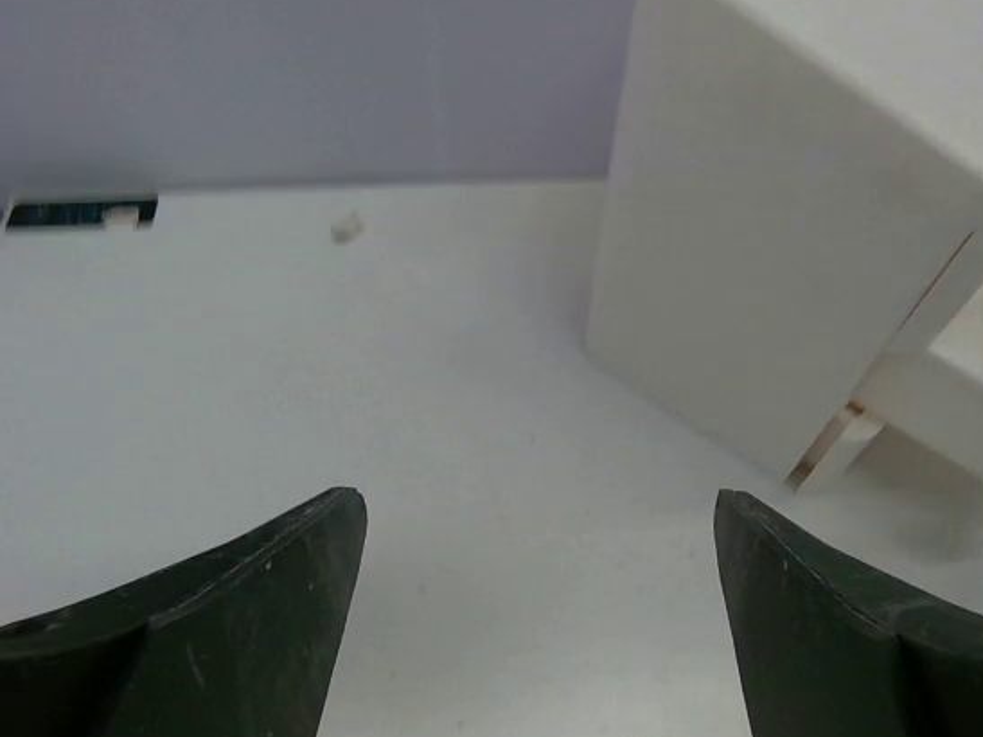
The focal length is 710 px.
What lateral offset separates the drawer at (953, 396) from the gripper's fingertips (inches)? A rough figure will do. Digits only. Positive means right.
+8
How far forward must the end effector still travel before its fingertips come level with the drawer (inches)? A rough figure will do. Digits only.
6
